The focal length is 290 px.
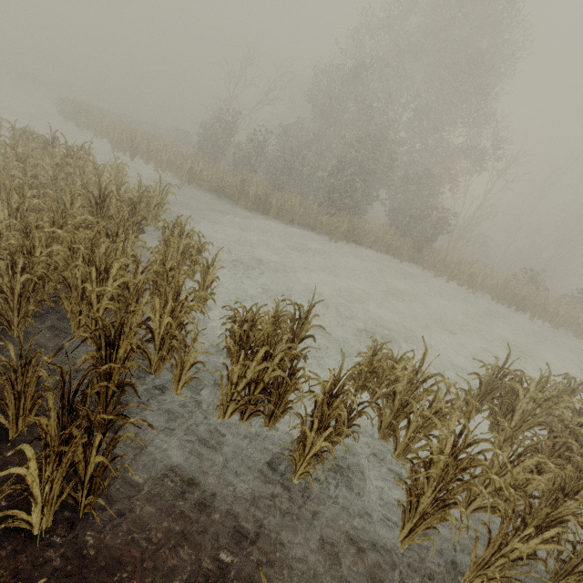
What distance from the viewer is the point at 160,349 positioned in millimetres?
4555

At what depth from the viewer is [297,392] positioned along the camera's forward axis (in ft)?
18.4

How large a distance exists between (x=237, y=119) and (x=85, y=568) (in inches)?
1093

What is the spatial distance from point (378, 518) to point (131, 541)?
118 inches

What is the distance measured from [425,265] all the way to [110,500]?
20.9 metres

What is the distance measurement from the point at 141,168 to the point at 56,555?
70.2ft

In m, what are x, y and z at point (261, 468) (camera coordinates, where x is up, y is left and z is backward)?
(-2.42, 0.41, -3.99)

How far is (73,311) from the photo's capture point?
15.5ft

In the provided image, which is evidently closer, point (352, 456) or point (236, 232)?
point (352, 456)

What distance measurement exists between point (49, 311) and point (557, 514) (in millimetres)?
7579

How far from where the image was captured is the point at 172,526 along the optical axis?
305 centimetres

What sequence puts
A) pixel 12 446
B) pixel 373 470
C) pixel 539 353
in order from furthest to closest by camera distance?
pixel 539 353 → pixel 373 470 → pixel 12 446

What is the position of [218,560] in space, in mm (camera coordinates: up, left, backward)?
(-2714, 739, -2939)

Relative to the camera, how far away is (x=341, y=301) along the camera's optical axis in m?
10.6

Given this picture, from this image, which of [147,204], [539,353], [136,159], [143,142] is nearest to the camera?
[147,204]

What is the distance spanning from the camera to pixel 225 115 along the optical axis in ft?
84.7

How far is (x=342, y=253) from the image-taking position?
56.7 feet

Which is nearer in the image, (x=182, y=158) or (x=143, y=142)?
(x=182, y=158)

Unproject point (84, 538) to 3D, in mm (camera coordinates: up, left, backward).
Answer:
(-2327, 1950, -2742)

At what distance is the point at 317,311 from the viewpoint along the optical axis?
912cm

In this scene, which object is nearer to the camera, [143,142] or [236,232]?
[236,232]

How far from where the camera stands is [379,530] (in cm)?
378

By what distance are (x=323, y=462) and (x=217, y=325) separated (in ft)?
13.0
